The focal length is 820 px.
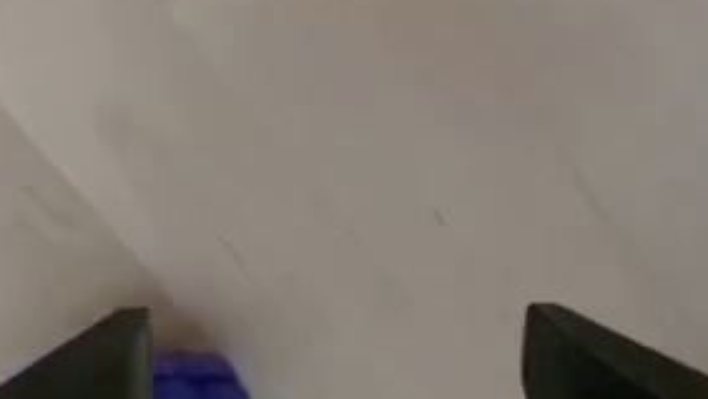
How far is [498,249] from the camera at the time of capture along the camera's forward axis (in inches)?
7.84

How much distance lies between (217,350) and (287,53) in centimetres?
8.0

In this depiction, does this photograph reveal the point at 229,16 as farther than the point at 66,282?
No

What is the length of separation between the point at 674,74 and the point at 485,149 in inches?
1.63

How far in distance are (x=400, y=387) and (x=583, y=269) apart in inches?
2.21

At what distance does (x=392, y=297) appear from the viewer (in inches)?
8.12

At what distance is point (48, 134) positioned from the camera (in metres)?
0.185

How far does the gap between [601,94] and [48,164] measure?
127mm

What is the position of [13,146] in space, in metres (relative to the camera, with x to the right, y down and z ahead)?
(-0.082, -0.013, 0.186)

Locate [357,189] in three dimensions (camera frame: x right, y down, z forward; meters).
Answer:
(0.000, -0.002, 0.195)

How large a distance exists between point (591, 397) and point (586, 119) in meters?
0.106

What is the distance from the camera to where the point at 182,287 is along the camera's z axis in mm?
203

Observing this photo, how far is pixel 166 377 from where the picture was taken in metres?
0.184

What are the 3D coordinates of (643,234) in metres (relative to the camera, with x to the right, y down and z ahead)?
(0.065, 0.008, 0.195)

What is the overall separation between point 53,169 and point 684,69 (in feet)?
0.467

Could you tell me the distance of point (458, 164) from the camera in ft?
0.627

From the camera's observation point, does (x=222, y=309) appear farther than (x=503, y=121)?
Yes

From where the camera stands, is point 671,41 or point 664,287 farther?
point 664,287

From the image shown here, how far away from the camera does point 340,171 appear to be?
19.3cm

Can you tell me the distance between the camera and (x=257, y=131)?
0.625 feet

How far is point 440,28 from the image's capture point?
17.9cm
